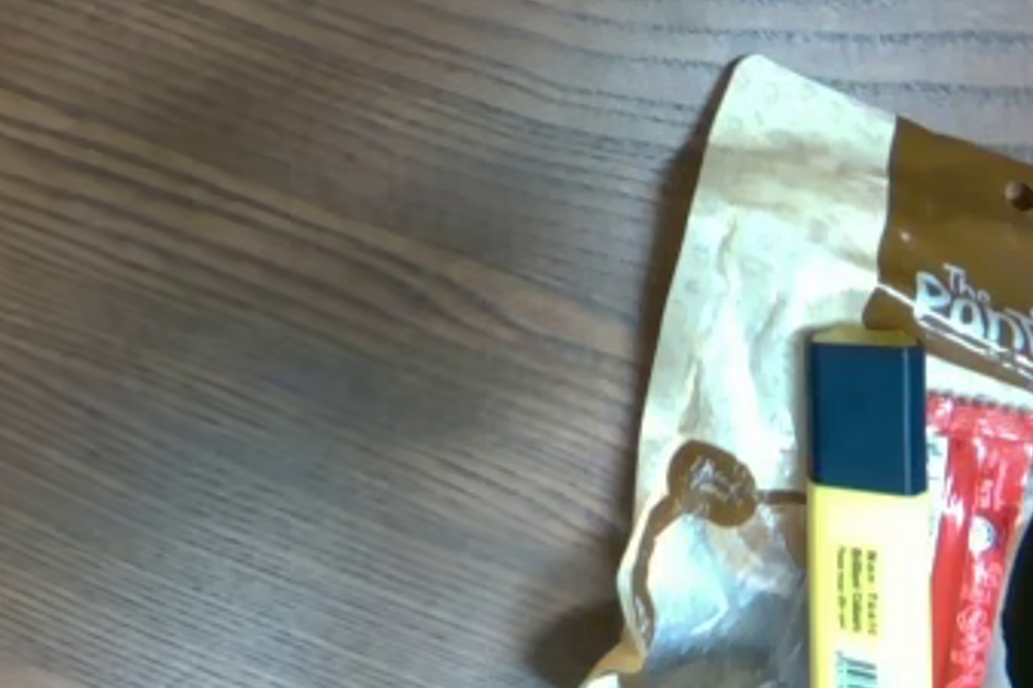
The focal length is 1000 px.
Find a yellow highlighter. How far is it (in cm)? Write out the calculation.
Location: (866, 365)
Endpoints: (812, 546), (935, 545)
Span in the image = √((935 − 812)² + (546 − 545)²) = 123 px
Physical span ≈ 2.6 cm
Distance from the camera = focal length × physical span / span in the image = 1000 × 2.6 / 123 = 21.1 cm
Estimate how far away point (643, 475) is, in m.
0.258
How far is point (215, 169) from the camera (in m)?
0.270
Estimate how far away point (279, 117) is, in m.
0.267
